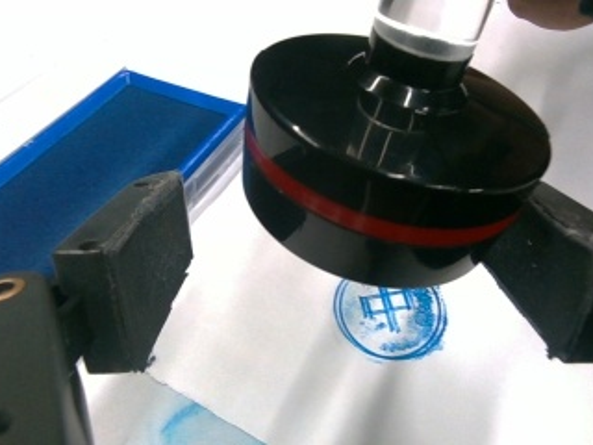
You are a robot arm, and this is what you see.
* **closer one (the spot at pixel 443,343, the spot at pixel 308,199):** spot at pixel 308,199
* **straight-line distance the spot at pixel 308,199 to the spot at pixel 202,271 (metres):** 0.10
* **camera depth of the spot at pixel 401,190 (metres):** 0.06
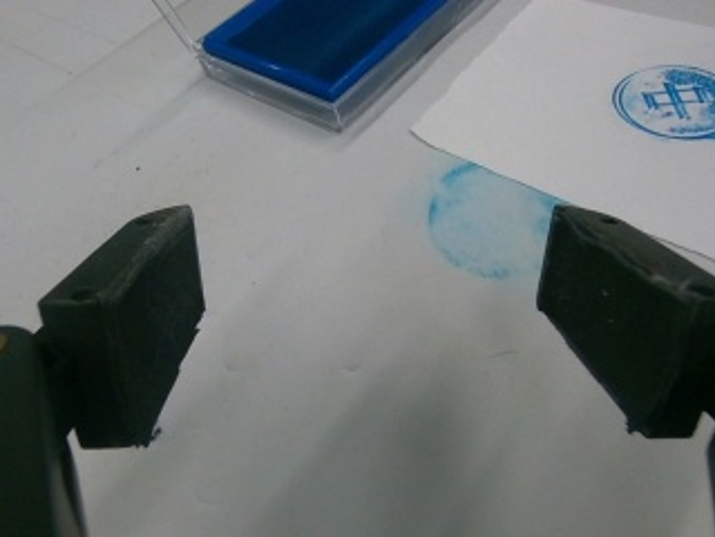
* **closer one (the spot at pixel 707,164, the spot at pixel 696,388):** spot at pixel 696,388
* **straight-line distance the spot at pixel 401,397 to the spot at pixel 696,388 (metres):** 0.07
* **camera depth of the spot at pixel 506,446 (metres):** 0.12
